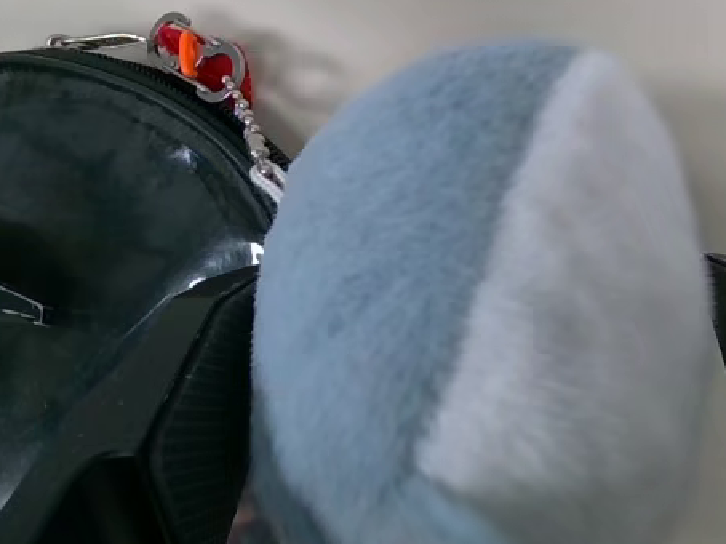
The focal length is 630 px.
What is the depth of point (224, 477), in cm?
7.4
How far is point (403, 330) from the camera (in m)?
0.064
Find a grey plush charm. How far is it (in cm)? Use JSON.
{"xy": [485, 341], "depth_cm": 6.2}
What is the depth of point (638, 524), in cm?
6.6
